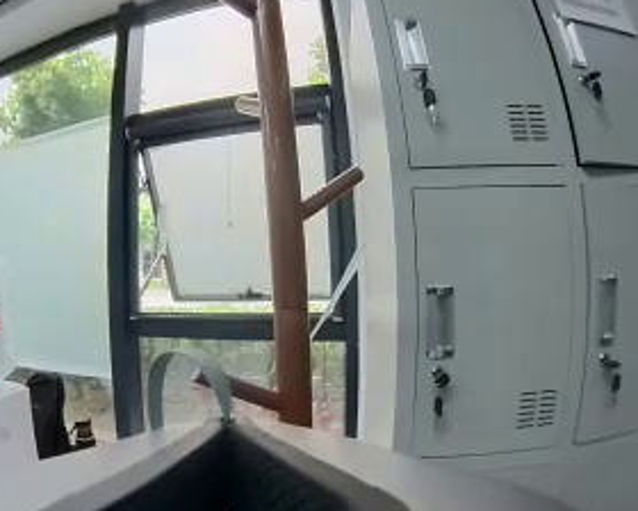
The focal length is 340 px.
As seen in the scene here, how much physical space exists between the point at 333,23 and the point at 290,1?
0.364 meters

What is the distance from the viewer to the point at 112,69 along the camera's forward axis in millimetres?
1419

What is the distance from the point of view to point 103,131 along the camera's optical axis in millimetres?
1368

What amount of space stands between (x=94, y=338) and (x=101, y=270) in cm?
32.9

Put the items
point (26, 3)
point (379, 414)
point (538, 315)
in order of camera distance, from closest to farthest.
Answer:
point (538, 315) → point (379, 414) → point (26, 3)

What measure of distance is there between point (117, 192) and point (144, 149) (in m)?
0.262

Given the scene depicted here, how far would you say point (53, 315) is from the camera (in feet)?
4.391

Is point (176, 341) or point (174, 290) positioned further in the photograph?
point (174, 290)

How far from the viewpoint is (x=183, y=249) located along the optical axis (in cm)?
156.5

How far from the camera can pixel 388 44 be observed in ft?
1.844

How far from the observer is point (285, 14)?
57.13 inches

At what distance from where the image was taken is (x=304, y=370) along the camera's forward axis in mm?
320

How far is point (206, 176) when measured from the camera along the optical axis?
145.5cm

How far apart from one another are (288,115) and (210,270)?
1383mm

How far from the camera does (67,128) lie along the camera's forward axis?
4.516 ft

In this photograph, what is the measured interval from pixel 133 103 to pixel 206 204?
0.609 metres

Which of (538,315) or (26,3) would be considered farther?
(26,3)

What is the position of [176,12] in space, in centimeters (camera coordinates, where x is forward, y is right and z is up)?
(142.2, -65.9, 125.5)

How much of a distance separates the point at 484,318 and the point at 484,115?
0.325 metres

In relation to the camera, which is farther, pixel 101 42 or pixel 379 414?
pixel 101 42

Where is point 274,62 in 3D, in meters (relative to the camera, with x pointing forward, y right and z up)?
(0.320, -0.037, 0.195)

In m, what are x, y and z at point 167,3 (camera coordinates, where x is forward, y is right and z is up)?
(1.412, -0.711, 1.324)

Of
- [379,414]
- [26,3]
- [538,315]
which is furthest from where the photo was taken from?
[26,3]
